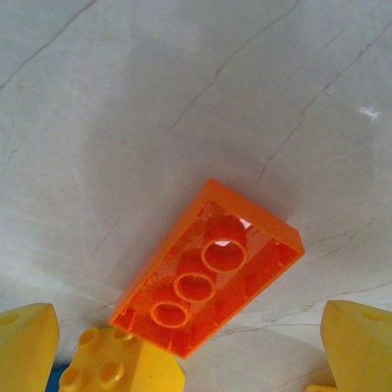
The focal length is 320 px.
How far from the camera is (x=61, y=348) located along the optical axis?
14.4 cm

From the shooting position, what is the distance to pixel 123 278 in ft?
0.386

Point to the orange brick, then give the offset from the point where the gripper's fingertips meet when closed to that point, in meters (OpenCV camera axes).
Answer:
[207,269], offset (0.006, -0.013, 0.004)

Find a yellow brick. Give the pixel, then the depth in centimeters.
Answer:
(118, 372), 10.6 centimeters

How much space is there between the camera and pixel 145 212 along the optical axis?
10.2 cm

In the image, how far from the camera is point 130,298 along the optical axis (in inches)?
4.07

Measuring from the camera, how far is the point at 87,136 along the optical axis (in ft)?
0.297

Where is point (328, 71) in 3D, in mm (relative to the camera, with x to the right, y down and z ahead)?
(31, -29, 76)

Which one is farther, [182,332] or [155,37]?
[182,332]

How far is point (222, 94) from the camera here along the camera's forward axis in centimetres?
8.1

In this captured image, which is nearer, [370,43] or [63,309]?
[370,43]

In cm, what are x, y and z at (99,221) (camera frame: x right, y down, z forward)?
(-3.2, 0.8, 10.5)

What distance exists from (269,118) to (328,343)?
0.212ft

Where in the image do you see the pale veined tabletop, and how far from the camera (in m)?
(89, 98), 0.085 m

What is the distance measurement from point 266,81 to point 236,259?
0.049m

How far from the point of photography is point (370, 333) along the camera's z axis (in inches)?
2.83

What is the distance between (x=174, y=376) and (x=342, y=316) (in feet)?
0.269

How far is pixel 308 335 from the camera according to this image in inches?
4.81

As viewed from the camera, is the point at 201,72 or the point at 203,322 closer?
the point at 201,72

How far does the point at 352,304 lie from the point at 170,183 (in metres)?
0.060
